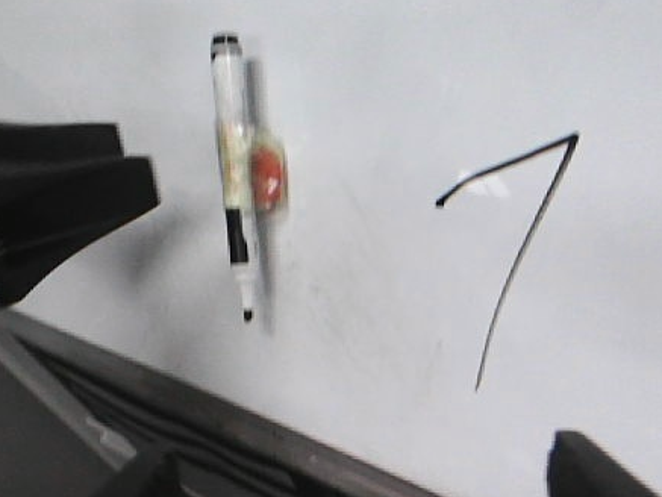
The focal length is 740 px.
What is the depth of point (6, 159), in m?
0.299
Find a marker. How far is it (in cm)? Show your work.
Pixel: (224, 52)
Opposite edges: (226, 33), (247, 320)
Size in the image = sqrt((247 - 226)^2 + (320 - 33)^2) = 288 px
Real size ≈ 14.0 cm
Distance from the camera = focal length * real size / size in the image = 740 * 14.0 / 288 = 36.0 cm
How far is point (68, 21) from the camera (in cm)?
48.5
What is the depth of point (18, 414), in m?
1.122
